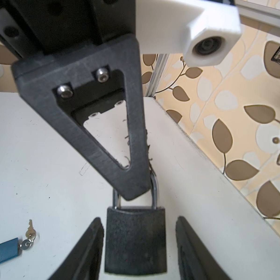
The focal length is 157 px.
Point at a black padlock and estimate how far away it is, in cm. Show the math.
Position in the image: (135, 240)
Opposite edges: (106, 223), (165, 223)
Size in the image = 165 - 106 = 59 px
Actual size ~ 3.0 cm
Depth = focal length * actual size / size in the image = 157 * 3.0 / 59 = 8.0 cm
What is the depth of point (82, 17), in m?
0.073
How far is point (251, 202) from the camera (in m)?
0.510
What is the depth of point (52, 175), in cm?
34.9
